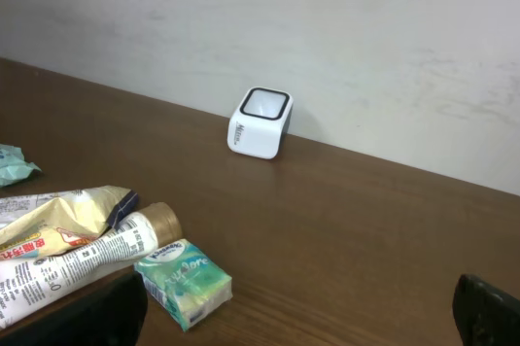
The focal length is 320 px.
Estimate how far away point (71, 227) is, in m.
0.292
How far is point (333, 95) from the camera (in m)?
0.600
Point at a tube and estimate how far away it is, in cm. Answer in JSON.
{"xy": [30, 281], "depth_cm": 22.9}
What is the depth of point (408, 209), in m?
0.478
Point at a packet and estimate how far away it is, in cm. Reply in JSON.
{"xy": [60, 220], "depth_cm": 28.6}
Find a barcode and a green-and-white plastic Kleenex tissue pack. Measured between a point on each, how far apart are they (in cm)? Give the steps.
Barcode: at (157, 291), depth ≈ 26.1 cm
Green-and-white plastic Kleenex tissue pack: at (188, 283), depth ≈ 26.4 cm
Offset in the image plane ≈ 2.5 cm
Depth offset = 26.4 − 26.1 = 0.3 cm
Straight-line distance = √(offset in the image plane² + depth offset²) = √(2.5² + 0.3²) = 2.5 cm
